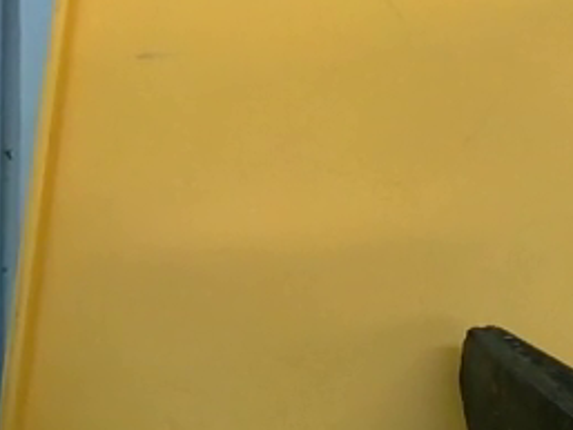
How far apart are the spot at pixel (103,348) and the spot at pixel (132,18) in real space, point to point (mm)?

67 mm

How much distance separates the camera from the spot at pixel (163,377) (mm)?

156 mm

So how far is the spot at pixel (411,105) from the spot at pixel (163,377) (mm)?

70 mm

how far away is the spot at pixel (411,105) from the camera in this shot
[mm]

170 mm

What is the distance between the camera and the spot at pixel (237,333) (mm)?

158 mm

